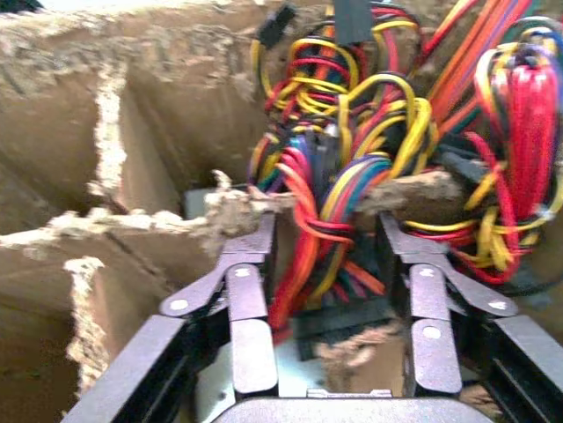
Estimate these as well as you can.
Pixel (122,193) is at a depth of fifteen centimetres.
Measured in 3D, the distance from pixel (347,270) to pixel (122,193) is ten centimetres.
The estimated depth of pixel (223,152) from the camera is twenty-six centimetres.
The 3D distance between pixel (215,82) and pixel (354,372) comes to sixteen centimetres.
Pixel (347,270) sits seventeen centimetres from the camera.
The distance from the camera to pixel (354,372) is thirteen centimetres.
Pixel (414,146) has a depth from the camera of sixteen centimetres.
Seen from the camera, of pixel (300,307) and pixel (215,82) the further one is pixel (215,82).
